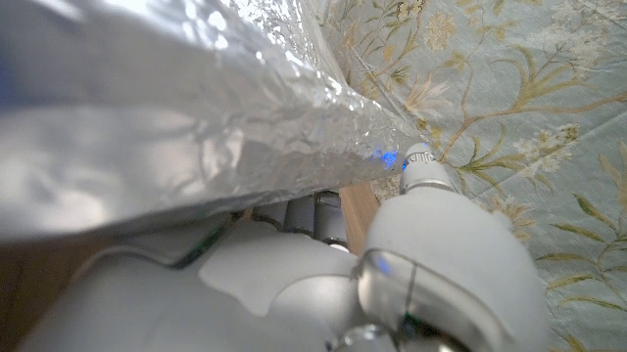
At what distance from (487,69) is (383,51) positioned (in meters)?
0.275

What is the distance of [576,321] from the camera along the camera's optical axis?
13.45 inches

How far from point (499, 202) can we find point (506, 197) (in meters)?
0.015

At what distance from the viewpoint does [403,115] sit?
56.7 cm

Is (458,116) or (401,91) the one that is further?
(401,91)

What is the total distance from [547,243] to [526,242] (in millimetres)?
26

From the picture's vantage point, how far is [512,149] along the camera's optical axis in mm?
419

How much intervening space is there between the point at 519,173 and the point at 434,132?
174 mm

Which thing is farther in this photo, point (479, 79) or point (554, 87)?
point (479, 79)

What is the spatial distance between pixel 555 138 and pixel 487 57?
198mm

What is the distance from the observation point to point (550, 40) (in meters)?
0.403

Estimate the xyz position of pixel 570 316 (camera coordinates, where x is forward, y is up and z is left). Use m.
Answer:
(0.346, -0.195, -0.401)

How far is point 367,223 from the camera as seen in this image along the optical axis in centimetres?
45.8

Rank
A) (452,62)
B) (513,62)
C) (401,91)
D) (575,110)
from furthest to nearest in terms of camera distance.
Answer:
(401,91) → (452,62) → (513,62) → (575,110)

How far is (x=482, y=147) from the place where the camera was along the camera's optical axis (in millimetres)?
449

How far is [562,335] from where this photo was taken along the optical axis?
0.346 metres

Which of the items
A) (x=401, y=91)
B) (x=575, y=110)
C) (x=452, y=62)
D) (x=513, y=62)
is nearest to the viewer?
(x=575, y=110)

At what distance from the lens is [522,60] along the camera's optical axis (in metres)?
0.423

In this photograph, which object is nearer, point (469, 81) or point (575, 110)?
point (575, 110)

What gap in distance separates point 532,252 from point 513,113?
9.53 inches

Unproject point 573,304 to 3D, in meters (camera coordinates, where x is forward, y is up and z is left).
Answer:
(0.348, -0.179, -0.408)

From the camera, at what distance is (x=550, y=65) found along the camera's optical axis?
0.399m

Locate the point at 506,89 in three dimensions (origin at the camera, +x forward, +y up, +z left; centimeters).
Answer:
(43.4, 17.4, -37.5)
